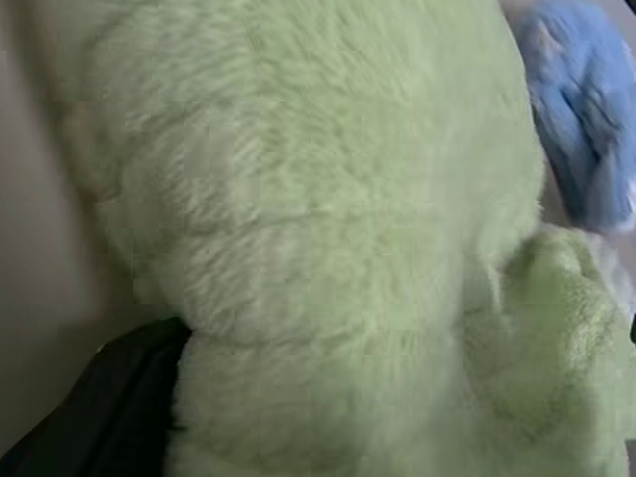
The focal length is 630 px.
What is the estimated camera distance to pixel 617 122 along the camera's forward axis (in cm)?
36.0

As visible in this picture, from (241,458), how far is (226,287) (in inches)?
0.76

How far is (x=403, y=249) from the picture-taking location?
3.05 inches

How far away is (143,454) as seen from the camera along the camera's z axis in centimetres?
6.6

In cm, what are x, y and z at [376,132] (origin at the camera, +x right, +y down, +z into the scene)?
(0.7, -1.3, 7.8)

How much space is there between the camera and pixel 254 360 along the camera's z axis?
0.070 metres

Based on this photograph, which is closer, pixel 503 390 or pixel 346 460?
pixel 346 460

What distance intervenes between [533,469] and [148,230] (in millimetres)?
71

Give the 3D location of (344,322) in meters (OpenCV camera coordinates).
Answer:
(0.003, 0.010, 0.070)

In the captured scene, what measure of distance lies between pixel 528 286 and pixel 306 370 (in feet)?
0.253

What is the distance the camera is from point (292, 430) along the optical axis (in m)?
0.069

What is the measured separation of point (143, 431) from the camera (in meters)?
0.066

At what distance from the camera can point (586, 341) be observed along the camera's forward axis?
0.396 feet

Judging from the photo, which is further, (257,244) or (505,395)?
(505,395)

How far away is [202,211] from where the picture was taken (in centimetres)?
7.1

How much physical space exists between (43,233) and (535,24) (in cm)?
33.9

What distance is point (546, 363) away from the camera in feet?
0.377

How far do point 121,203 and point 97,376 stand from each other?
2.5 centimetres

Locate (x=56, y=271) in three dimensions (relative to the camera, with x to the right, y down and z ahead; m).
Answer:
(-0.034, 0.005, 0.085)

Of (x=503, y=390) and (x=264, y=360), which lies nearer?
(x=264, y=360)
